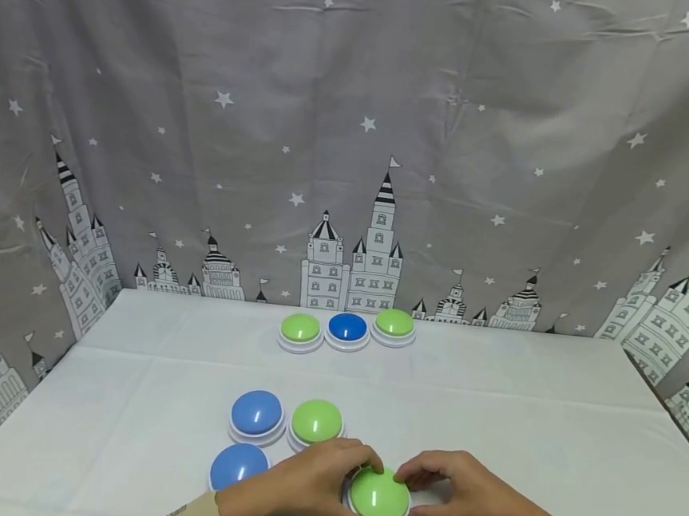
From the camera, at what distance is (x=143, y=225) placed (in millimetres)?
713

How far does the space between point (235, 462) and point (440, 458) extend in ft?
0.83

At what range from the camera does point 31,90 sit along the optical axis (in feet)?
1.72

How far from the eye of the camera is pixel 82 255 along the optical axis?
683mm

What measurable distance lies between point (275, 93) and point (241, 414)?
52.4cm

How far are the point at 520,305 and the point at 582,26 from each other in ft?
1.57

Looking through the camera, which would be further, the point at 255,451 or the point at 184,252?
the point at 184,252

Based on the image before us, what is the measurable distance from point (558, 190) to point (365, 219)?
11.49 inches

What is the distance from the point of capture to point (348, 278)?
0.75 metres

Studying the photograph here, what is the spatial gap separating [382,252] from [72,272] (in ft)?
1.78

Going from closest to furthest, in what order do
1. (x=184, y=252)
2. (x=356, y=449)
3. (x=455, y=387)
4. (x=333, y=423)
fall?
(x=356, y=449) < (x=333, y=423) < (x=455, y=387) < (x=184, y=252)

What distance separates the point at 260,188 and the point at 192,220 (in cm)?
14.5

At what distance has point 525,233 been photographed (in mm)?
630

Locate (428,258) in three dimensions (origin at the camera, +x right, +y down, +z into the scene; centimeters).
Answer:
(15.1, 0.1, 70.6)

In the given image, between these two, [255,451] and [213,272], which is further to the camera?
[213,272]

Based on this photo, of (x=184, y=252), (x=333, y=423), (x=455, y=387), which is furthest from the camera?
(x=184, y=252)

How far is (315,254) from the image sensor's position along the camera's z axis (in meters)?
0.72

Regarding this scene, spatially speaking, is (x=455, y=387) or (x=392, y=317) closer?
(x=455, y=387)

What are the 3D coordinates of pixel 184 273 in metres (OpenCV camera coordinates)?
(-0.322, 0.036, 0.760)

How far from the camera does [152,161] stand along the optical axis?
2.041ft

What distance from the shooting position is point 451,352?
70.5 cm

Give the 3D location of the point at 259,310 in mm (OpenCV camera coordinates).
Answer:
(-174, 120, 780)

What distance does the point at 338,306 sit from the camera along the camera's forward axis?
0.79 m
